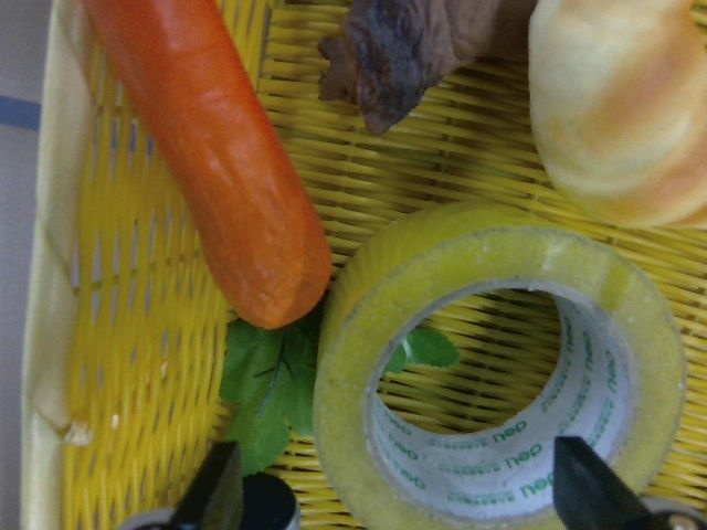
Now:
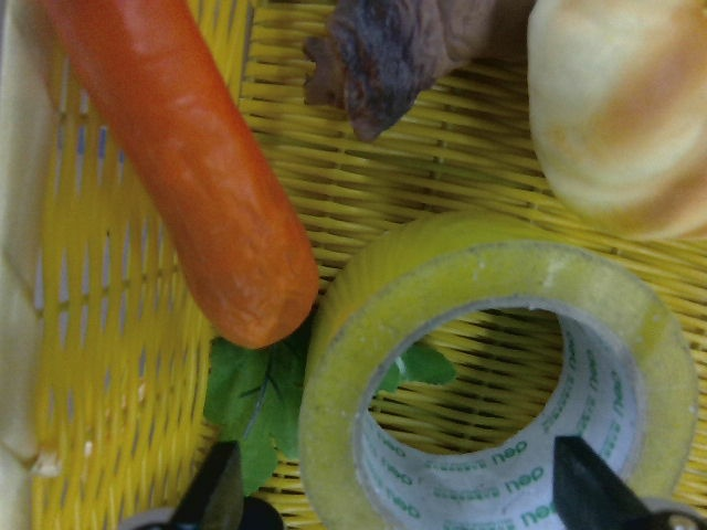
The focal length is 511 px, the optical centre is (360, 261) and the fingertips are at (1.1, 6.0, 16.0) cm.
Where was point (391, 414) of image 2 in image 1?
[397, 395]
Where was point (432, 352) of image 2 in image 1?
[436, 336]
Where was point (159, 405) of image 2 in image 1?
[179, 383]
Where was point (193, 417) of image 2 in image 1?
[210, 397]
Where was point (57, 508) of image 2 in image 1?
[86, 476]
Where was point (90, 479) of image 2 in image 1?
[115, 451]
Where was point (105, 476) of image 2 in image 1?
[129, 448]
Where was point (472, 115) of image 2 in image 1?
[475, 111]
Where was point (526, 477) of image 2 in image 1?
[525, 453]
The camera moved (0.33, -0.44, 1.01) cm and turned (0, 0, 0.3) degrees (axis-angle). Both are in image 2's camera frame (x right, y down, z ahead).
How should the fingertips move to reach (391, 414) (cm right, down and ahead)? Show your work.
Same point in image 1: (397, 395)
Lens distortion: small
Without the rotation = (397, 395) rotated by (0, 0, -0.3) degrees = (398, 395)
Parallax in y = 395 - 414 = -19 px
Pixels from centre = 395 - 261 = 134 px
Depth = (focal length * move down - pixels from centre * move ahead) / parallax = (511 * (-0.44) - 134 * 1.01) / (-19) = (-224.84 - 135.34) / (-19) = -360.18 / (-19) = 19.0 cm
Right of the camera = (x - centre x) * depth / focal length = (391 - 360) * 19.0 / 511 = 1.2 cm
Down from the camera = (y - centre y) * depth / focal length = (414 - 261) * 19.0 / 511 = 5.7 cm
From the fingertips = (right, down, depth) - fingertips = (1.2, 5.7, 19.0) - (1.1, 6.0, 16.0) = (0.1, -0.3, 3.0) cm
Between the fingers? no
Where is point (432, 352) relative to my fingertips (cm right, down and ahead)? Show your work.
Same point in image 1: (436, 336)
Lens distortion: small
Without the rotation = (436, 336) rotated by (0, 0, -0.3) degrees = (436, 336)
Parallax in y = 336 - 352 = -16 px
Pixels from centre = 336 - 261 = 75 px
Depth = (focal length * move down - pixels from centre * move ahead) / parallax = (511 * (-0.44) - 75 * 1.01) / (-16) = (-224.84 - 75.75) / (-16) = -300.59 / (-16) = 18.8 cm
Right of the camera = (x - centre x) * depth / focal length = (432 - 360) * 18.8 / 511 = 2.6 cm
Down from the camera = (y - centre y) * depth / focal length = (352 - 261) * 18.8 / 511 = 3.3 cm
From the fingertips = (right, down, depth) - fingertips = (2.6, 3.3, 18.8) - (1.1, 6.0, 16.0) = (1.5, -2.7, 2.8) cm
Between the fingers? no
